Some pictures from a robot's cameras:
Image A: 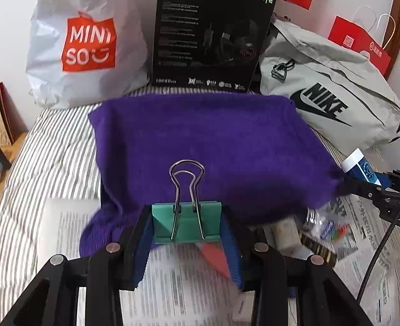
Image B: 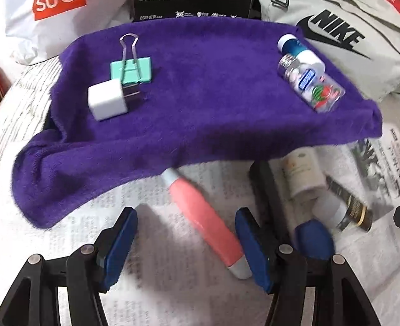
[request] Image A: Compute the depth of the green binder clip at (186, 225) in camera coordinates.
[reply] 11 centimeters
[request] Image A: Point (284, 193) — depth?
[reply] 24 centimeters
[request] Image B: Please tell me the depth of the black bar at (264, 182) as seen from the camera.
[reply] 12 centimeters
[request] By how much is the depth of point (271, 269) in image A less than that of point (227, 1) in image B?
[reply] 18 centimeters
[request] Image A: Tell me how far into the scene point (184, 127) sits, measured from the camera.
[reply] 29 centimeters
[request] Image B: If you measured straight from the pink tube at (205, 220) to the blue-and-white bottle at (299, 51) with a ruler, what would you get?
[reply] 23 centimeters
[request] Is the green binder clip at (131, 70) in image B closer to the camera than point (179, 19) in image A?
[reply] yes
